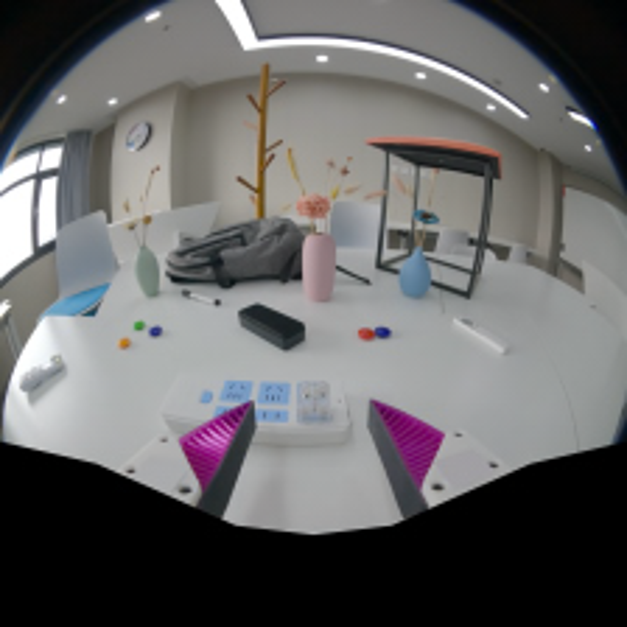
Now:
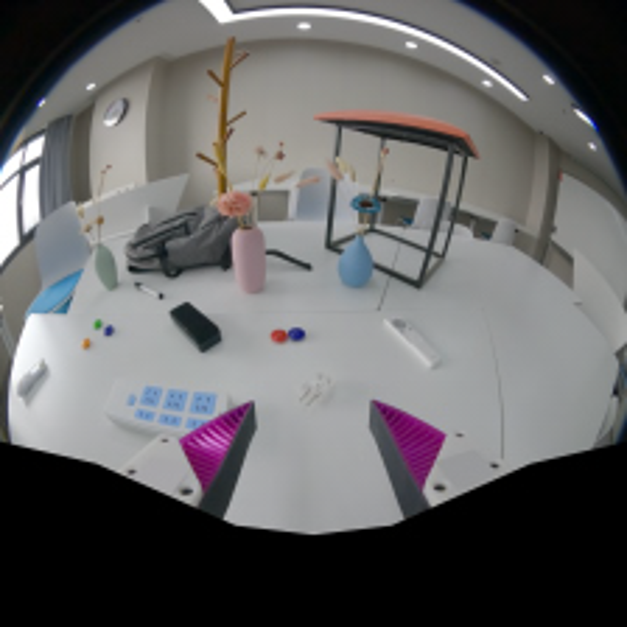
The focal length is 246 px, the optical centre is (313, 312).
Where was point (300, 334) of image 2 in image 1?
[386, 332]
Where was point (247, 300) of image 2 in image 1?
[318, 307]
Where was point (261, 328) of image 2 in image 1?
[346, 328]
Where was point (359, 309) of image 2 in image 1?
[427, 314]
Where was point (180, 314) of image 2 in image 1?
[254, 313]
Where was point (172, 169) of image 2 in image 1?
[195, 201]
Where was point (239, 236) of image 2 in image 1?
[311, 241]
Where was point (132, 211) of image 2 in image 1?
[161, 235]
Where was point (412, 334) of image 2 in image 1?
[480, 329]
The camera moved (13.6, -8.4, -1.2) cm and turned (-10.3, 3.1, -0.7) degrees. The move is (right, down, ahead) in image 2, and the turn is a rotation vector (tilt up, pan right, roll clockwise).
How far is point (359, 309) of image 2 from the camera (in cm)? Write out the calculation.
In image 1: (427, 314)
Lens distortion: too large to triangulate
Estimated depth: about 55.8 cm
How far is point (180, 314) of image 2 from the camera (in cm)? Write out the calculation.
In image 1: (254, 313)
Lens distortion: too large to triangulate
Estimated depth: about 44.7 cm
